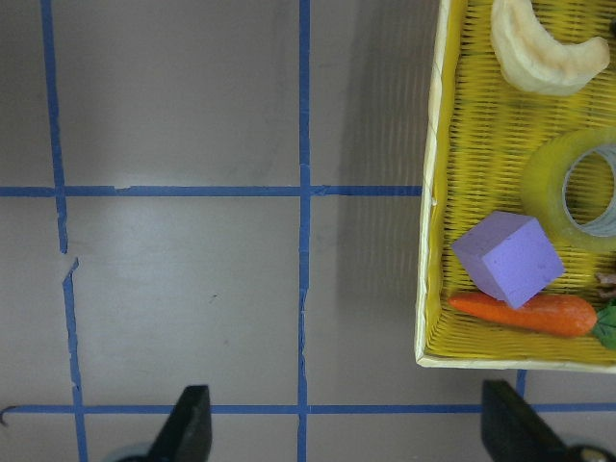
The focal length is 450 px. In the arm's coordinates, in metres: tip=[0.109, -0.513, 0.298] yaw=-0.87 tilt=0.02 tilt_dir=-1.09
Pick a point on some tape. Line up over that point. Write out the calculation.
Tape: pixel (546, 175)
Going straight down, the gripper lands at: (319, 257)
Error right in the image ≈ 0.202 m
Error up in the image ≈ 0.078 m
Image right, in the arm's axes = (cos(yaw), sin(yaw)) = (cos(-0.87), sin(-0.87)) = (0.645, -0.764)
Image up, in the arm's axes = (-sin(yaw), cos(yaw)) = (0.764, 0.645)
Move = error right × image right + error up × image up = 0.202 × (0.645, -0.764) + 0.078 × (0.764, 0.645) = (0.190, -0.104) m
Goal = tip + move = (0.109, -0.513) + (0.190, -0.104) = (0.299, -0.617) m
Distance to move = √(0.190² + (-0.104)²) = 0.217 m
Lined up before the move (within 0.02 m)? 0.217 ≥ 0.02, so no
